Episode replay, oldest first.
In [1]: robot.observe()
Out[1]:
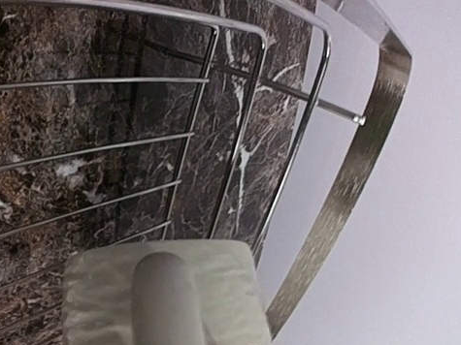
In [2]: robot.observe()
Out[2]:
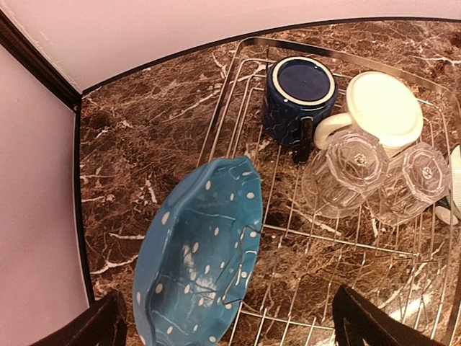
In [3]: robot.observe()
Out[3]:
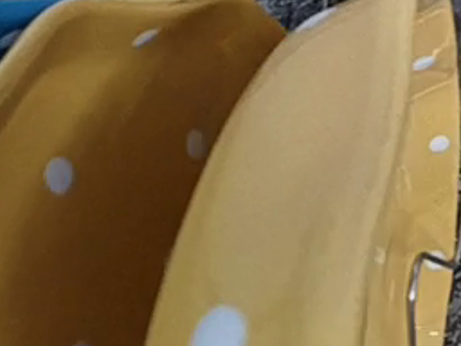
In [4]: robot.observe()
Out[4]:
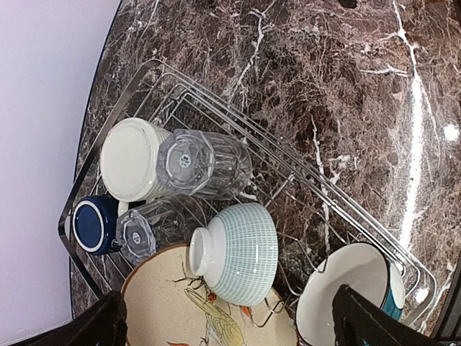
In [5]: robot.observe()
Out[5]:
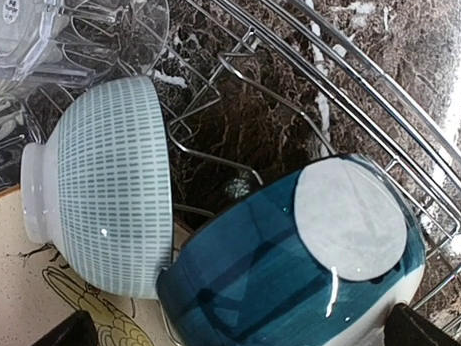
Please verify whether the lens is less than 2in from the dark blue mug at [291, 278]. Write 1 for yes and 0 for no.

0

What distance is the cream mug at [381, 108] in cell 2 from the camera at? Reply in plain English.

Along the camera's viewing axis, the cream mug at [381, 108] in cell 2 is 8.9in out.

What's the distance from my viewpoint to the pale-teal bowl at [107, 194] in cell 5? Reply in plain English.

The pale-teal bowl at [107, 194] in cell 5 is at a depth of 4.8in.

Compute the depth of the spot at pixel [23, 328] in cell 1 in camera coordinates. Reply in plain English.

The range from the camera to the spot at pixel [23, 328] in cell 1 is 6.7in.

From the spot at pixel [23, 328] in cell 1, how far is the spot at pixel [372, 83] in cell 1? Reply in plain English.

Measured in 3D, the distance from the spot at pixel [23, 328] in cell 1 to the spot at pixel [372, 83] in cell 1 is 14.0in.

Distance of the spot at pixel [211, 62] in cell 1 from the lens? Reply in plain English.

The camera is separated from the spot at pixel [211, 62] in cell 1 by 7.8in.

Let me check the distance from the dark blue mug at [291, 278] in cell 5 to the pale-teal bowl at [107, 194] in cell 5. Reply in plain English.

Taking depth into account, the dark blue mug at [291, 278] in cell 5 and the pale-teal bowl at [107, 194] in cell 5 are 2.9in apart.

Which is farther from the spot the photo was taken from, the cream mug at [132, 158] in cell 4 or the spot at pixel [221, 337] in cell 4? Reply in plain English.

Of the cream mug at [132, 158] in cell 4 and the spot at pixel [221, 337] in cell 4, the one with the larger depth is the cream mug at [132, 158] in cell 4.

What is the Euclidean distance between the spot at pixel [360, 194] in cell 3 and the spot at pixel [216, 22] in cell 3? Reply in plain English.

Between the spot at pixel [360, 194] in cell 3 and the spot at pixel [216, 22] in cell 3, the distance is 2.9in.

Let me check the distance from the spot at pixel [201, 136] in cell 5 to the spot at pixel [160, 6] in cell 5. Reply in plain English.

The distance from the spot at pixel [201, 136] in cell 5 to the spot at pixel [160, 6] in cell 5 is 3.6in.

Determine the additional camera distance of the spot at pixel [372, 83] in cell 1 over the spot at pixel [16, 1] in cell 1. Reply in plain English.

The front-to-back separation from the spot at pixel [16, 1] in cell 1 back to the spot at pixel [372, 83] in cell 1 is 8.1in.

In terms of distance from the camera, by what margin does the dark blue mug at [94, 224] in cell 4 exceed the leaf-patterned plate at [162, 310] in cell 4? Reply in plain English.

The camera's distance to the dark blue mug at [94, 224] in cell 4 is greater than its distance to the leaf-patterned plate at [162, 310] in cell 4 by 3.2in.

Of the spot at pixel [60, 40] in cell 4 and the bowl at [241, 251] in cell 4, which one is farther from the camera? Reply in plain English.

Depth comparison of the bowl at [241, 251] in cell 4 and the spot at pixel [60, 40] in cell 4: the farther is the spot at pixel [60, 40] in cell 4.

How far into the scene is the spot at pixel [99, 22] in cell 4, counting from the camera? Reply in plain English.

The distance from the camera to the spot at pixel [99, 22] in cell 4 comes out to 18.6in.

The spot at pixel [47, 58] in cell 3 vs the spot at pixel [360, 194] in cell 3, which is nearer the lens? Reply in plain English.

Comparing the spot at pixel [47, 58] in cell 3 and the spot at pixel [360, 194] in cell 3, the smaller distance from the camera belongs to the spot at pixel [360, 194] in cell 3.

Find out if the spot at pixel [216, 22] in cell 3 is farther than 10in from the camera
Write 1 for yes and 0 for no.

0

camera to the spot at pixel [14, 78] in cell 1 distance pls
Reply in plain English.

Seen from the camera, the spot at pixel [14, 78] in cell 1 lies at a depth of 4.3in.

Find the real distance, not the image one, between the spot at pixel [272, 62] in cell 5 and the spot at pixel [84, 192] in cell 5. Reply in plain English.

The straight-line distance between the spot at pixel [272, 62] in cell 5 and the spot at pixel [84, 192] in cell 5 is 5.5in.

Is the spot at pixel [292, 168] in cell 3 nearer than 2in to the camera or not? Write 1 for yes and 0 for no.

0

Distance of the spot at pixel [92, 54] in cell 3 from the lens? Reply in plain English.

The range from the camera to the spot at pixel [92, 54] in cell 3 is 4.4in.

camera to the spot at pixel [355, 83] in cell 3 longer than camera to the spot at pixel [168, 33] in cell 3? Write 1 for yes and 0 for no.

0

